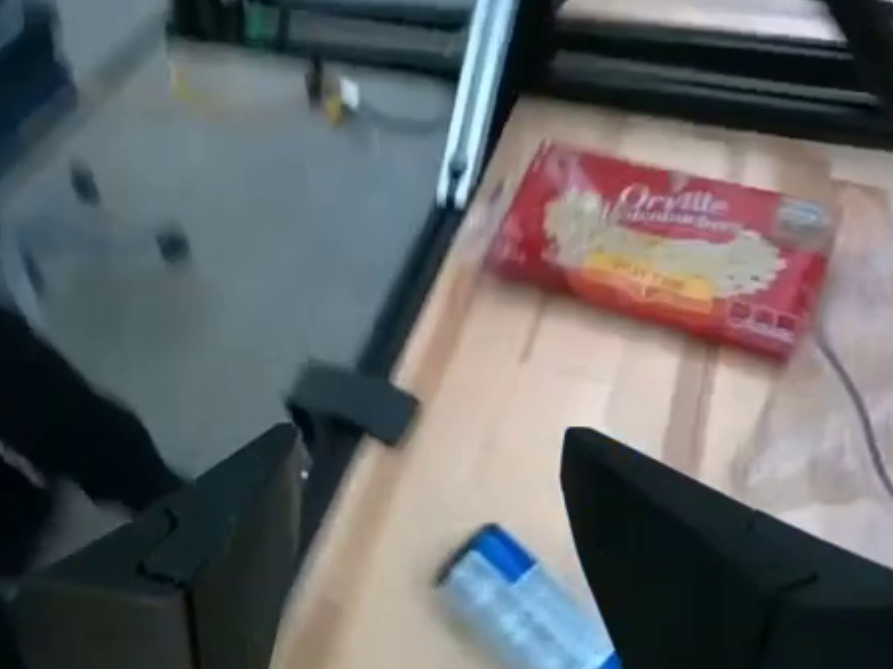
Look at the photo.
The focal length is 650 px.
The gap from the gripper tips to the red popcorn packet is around 27.7 centimetres.
